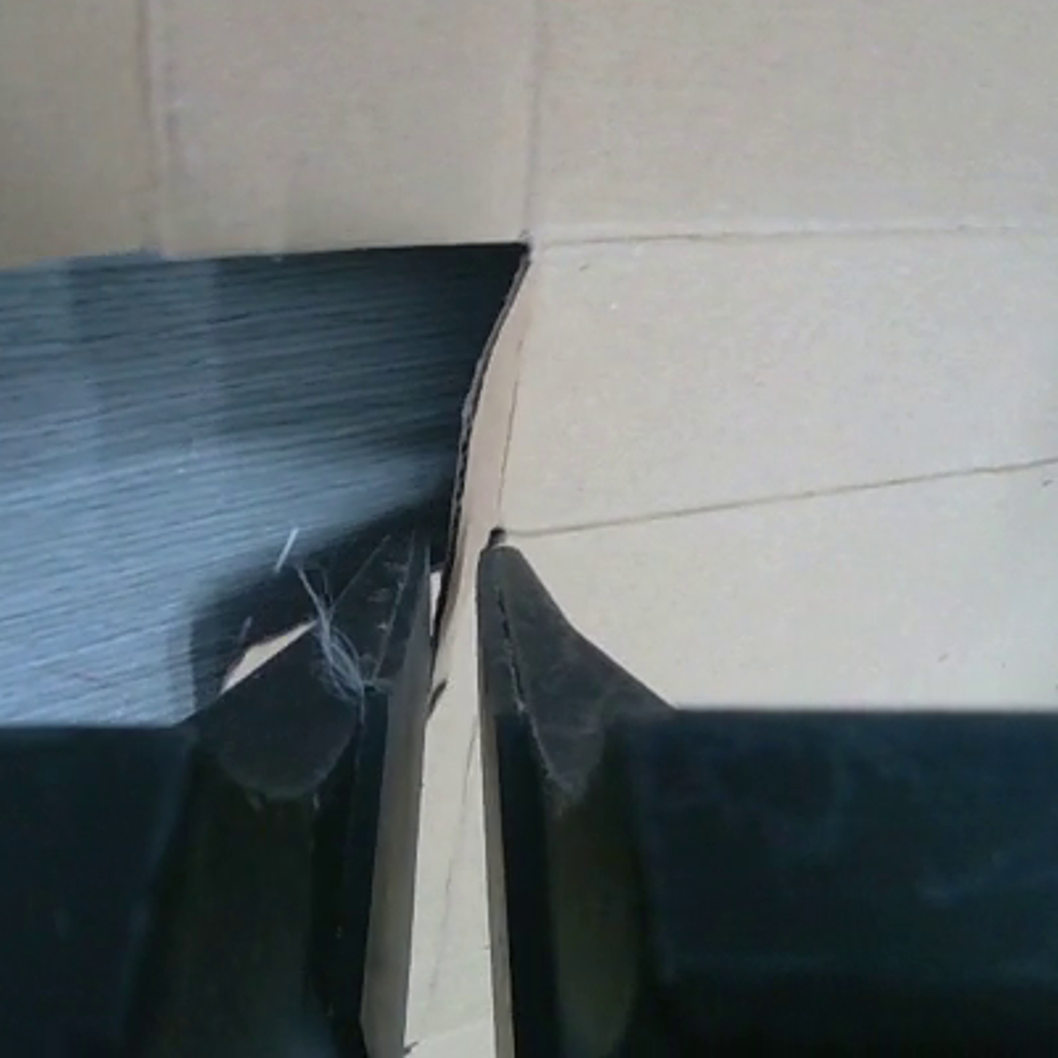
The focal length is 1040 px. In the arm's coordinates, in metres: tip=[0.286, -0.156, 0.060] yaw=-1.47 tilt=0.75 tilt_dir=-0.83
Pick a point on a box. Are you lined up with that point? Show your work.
Box: at (874, 114)
Spot straight below the gripper: (276, 423)
Offset right in the picture ≈ 0.108 m
Offset up in the picture ≈ 0.049 m
Picture right, in the arm's axes = (cos(yaw), sin(yaw)) = (cos(-1.47), sin(-1.47)) = (0.101, -0.995)
Picture up, in the arm's axes = (-sin(yaw), cos(yaw)) = (0.995, 0.101)
Move = offset right × picture right + offset up × picture up = 0.108 × (0.101, -0.995) + 0.049 × (0.995, 0.101) = (0.060, -0.103) m
Target = tip + move = (0.286, -0.156) + (0.060, -0.103) = (0.346, -0.259) m
Distance to move = √(0.060² + (-0.103)²) = 0.119 m
Lined up (within 0.02 m)? 0.119 ≥ 0.02, so no
